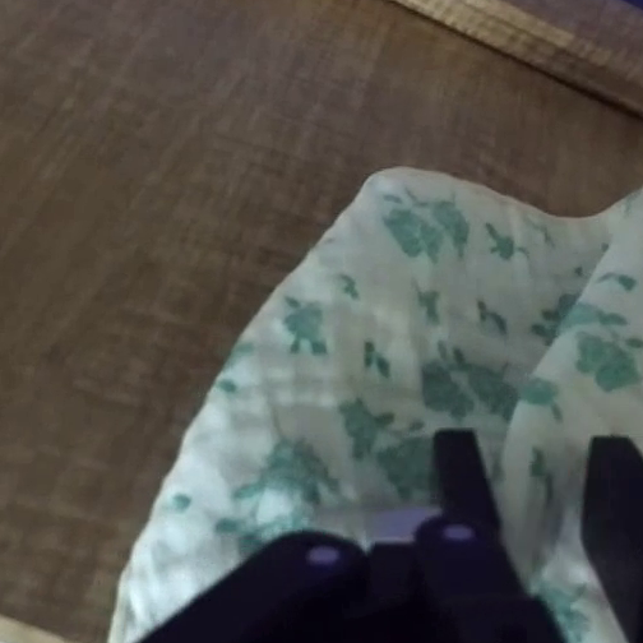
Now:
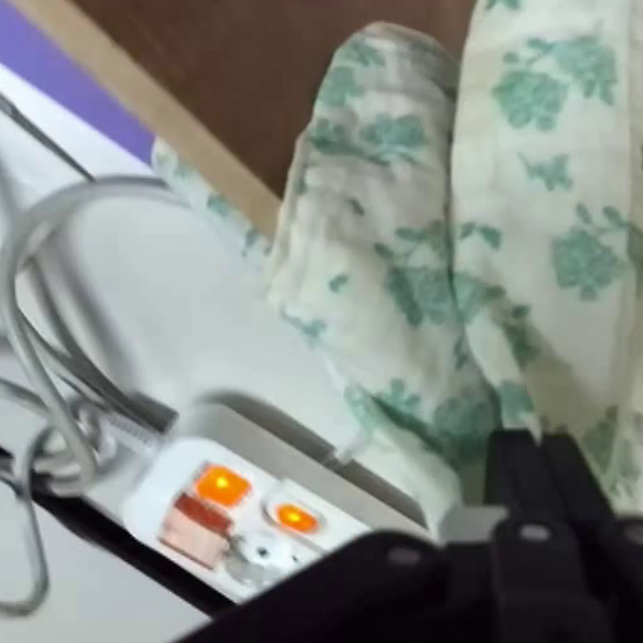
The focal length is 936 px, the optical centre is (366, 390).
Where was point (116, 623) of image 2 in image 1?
out of view
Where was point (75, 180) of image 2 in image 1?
hidden
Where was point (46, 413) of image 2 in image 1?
out of view
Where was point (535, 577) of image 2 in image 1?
on the gripper
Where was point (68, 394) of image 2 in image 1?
out of view
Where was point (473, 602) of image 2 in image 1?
on the gripper
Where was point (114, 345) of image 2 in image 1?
out of view
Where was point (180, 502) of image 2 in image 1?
out of view
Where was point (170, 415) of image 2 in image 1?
out of view
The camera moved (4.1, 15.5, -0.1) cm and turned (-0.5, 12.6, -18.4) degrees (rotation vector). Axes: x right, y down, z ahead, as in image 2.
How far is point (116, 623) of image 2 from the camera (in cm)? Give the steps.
Match in image 1: out of view, so can't triangulate
Estimated depth ≈ 56.4 cm
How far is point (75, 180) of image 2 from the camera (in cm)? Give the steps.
Match in image 1: hidden, so can't triangulate
Estimated depth ≈ 43.1 cm
